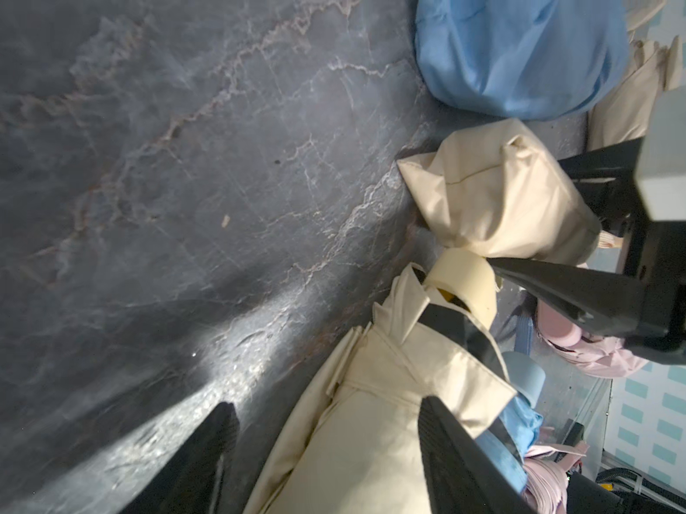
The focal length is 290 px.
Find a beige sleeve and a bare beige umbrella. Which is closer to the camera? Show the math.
Beige sleeve: at (492, 195), depth ≈ 13.8 cm
Bare beige umbrella: at (378, 431), depth ≈ 11.3 cm
Compare the depths: 11.3 < 13.8
Closer to the camera: bare beige umbrella
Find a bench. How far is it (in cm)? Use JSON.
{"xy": [128, 226], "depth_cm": 8.4}
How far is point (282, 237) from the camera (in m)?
0.113
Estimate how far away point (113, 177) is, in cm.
8.0
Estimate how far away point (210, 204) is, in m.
0.096
